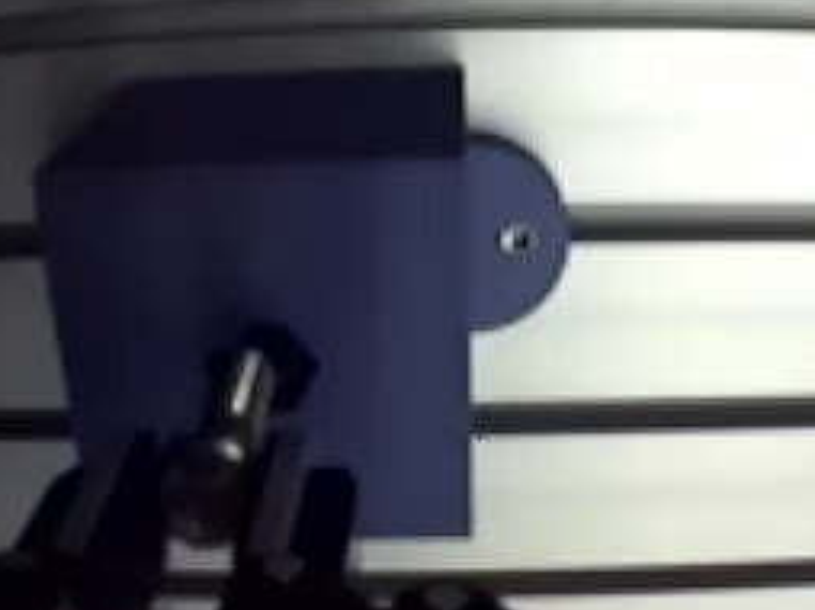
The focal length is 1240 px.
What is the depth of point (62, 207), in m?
0.204
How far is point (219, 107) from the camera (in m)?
0.238
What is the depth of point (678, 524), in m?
0.313
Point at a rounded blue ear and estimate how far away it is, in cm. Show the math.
Location: (514, 200)
Endpoints: (514, 147), (521, 317)
Apparent span = √((521 − 514)² + (317 − 147)²) = 170 px
Actual span ≈ 3.8 cm
Distance from the camera = focal length × actual span / apparent span = 1240 × 3.8 / 170 = 27.7 cm
